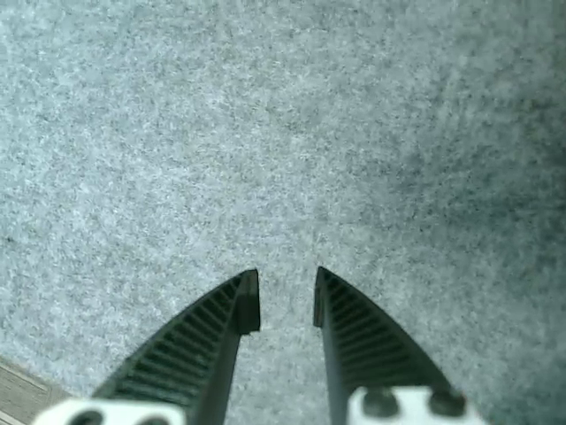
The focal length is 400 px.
Question: Am I right that pixel (412, 166) is closer to the camera than pixel (40, 65), or not?
Answer: yes

Question: What's the z-distance of pixel (295, 59) from the camera? I need it in millimeters.
Answer: Maybe 204mm.

Question: How far does pixel (206, 339) lie from the point of view of this shot? I need it in millimeters.
Answer: It's about 99mm away.

Question: For the log: distance between pixel (295, 59) and pixel (40, 65)? I need it in millimeters.
Answer: Straight line: 157mm.

Question: How far does pixel (264, 104) lie from the point of view of this shot? I need it in millimeters.
Answer: Roughly 210mm from the viewpoint.

Question: Based on this photo, what's the distance between pixel (412, 166) and pixel (154, 303)? I need it in millimeters.
Answer: Somewhere around 163mm.

Question: Estimate how far from the lens pixel (241, 222) is. I need it in millimeters.
Answer: Depth: 218mm.

